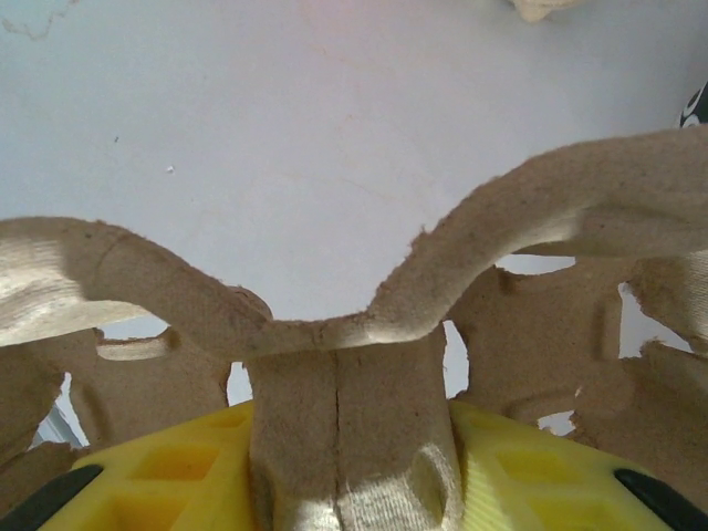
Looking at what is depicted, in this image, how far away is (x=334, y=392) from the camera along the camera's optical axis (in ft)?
0.22

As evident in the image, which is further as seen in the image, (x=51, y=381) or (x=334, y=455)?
(x=51, y=381)

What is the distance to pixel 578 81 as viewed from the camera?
0.907 ft

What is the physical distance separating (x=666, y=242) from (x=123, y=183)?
0.32m

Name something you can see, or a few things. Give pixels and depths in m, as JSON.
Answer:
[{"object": "brown pulp cup carrier", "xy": [343, 409], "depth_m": 0.066}]

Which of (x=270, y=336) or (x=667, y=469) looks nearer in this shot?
(x=270, y=336)

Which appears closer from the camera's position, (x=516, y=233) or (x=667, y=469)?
(x=516, y=233)

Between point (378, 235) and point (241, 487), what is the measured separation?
8.79 inches

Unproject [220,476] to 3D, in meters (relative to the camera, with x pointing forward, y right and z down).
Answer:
(0.062, -0.019, 0.030)

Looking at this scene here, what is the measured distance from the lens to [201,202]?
29.7 centimetres

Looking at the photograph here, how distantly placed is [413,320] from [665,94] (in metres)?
0.30

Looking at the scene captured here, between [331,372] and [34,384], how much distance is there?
0.08 meters

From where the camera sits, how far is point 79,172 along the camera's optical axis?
12.26 inches

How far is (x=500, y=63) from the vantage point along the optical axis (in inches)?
11.19

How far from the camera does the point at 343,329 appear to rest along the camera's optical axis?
0.06 metres

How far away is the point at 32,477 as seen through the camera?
0.318 ft

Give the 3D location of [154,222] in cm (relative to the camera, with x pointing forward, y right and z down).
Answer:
(29.9, -13.7, -2.9)

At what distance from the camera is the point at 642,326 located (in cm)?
25.4
